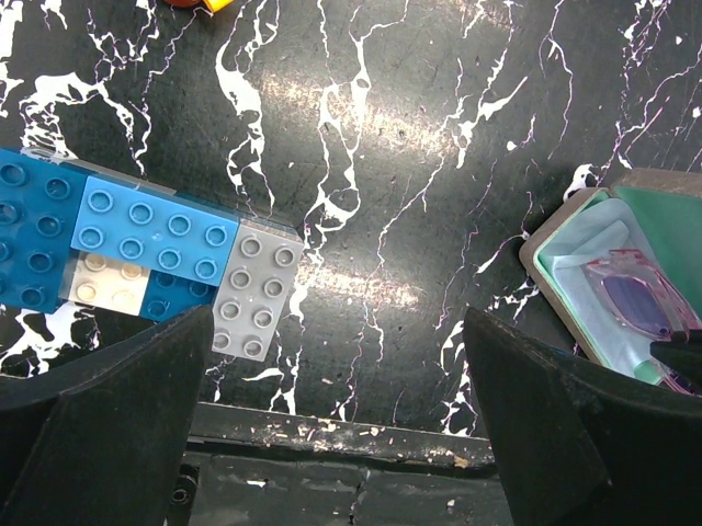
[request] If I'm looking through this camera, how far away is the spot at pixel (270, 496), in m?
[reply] About 0.286 metres.
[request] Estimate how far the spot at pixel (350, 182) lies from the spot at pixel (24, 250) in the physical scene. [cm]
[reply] About 15.5 centimetres.
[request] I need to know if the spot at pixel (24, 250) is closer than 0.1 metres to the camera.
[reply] No.
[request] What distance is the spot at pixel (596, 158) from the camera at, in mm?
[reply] About 270 millimetres.
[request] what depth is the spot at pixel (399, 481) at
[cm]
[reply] About 30.9 centimetres.
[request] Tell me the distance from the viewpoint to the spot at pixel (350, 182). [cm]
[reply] About 23.9 centimetres.
